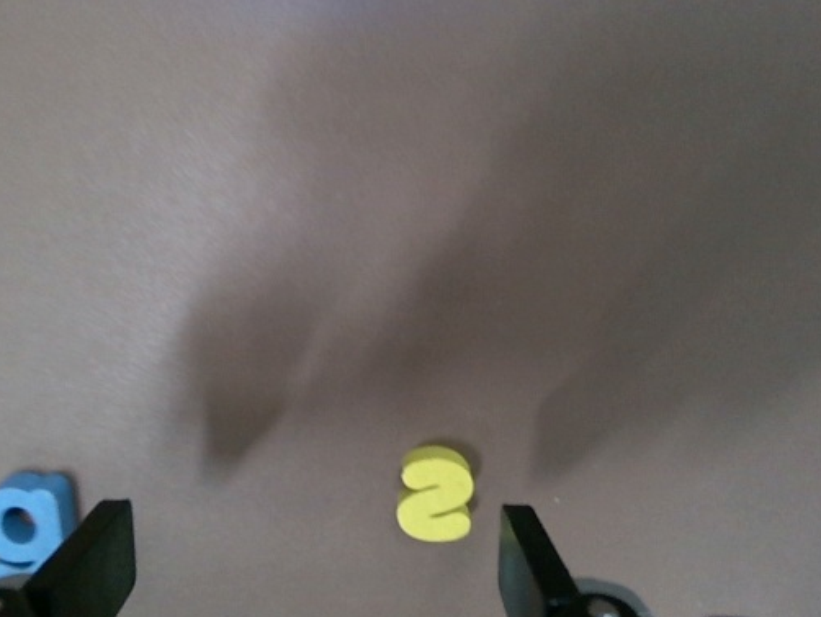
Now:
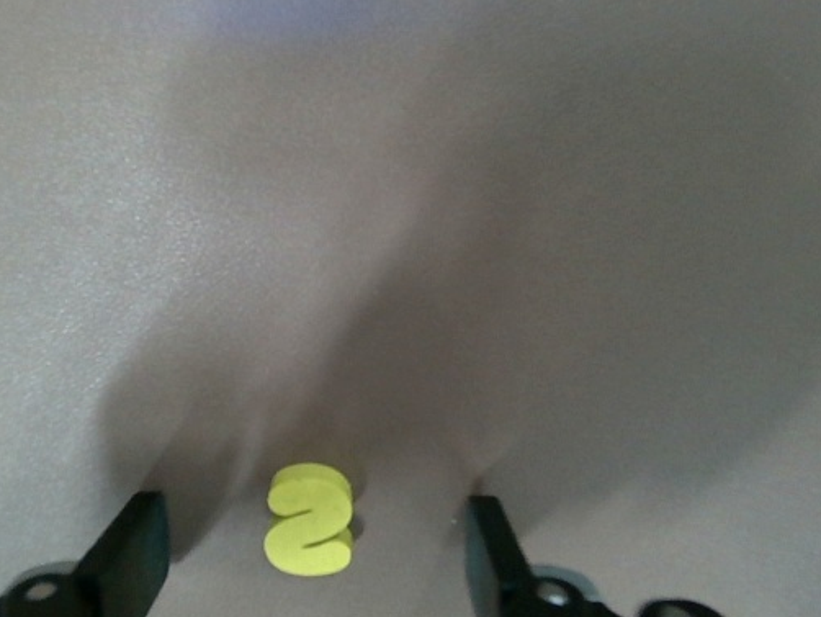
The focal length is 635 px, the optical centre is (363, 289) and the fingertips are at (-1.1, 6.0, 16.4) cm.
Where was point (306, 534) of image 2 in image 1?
[433, 506]
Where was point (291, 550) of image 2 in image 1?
[420, 519]
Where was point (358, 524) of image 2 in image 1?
[476, 497]
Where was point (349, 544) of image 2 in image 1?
[468, 515]
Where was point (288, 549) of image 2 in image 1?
[418, 518]
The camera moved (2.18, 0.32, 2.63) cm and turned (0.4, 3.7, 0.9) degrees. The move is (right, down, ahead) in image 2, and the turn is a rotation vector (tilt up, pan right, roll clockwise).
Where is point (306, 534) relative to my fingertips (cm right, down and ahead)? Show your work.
Match in image 1: (433, 506)
Lens distortion: small
Without the rotation = (433, 506) rotated by (-0.4, -3.7, -0.9) degrees = (395, 509)
Parallax in x = 395 − 306 = 89 px
Pixels from centre = 395 − 363 = 32 px
Depth = (focal length × move right − pixels from centre × move ahead) ÷ parallax = (635 × 2.18 − 32 × 2.63) ÷ 89 = (1384.3 − 84.16) ÷ 89 = 1300.14 ÷ 89 = 14.6 cm
Right of the camera = (x − centre x) × depth ÷ focal length = (306 − 363) × 14.6 ÷ 635 = -1.3 cm
Down from the camera = (y − centre y) × depth ÷ focal length = (534 − 289) × 14.6 ÷ 635 = 5.6 cm
Offset = (right, down, depth) − fingertips = (-1.3, 5.6, 14.6) − (-1.1, 6.0, 16.4) = (-0.2, -0.4, -1.8) cm
Between the fingers? yes
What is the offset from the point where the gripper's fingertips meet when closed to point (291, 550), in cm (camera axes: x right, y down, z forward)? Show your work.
Match in image 1: (420, 519)
Lens distortion: small
Without the rotation = (420, 519) rotated by (-0.4, -3.7, -0.9) degrees = (383, 523)
Parallax in x = 383 − 291 = 92 px
Pixels from centre = 383 − 363 = 20 px
Depth = (focal length × move right − pixels from centre × move ahead) ÷ parallax = (635 × 2.18 − 20 × 2.63) ÷ 92 = (1384.3 − 52.6) ÷ 92 = 1331.7 ÷ 92 = 14.5 cm
Right of the camera = (x − centre x) × depth ÷ focal length = (291 − 363) × 14.5 ÷ 635 = -1.6 cm
Down from the camera = (y − centre y) × depth ÷ focal length = (550 − 289) × 14.5 ÷ 635 = 6.0 cm
Offset = (right, down, depth) − fingertips = (-1.6, 6.0, 14.5) − (-1.1, 6.0, 16.4) = (-0.5, 0.0, -1.9) cm
Between the fingers? yes
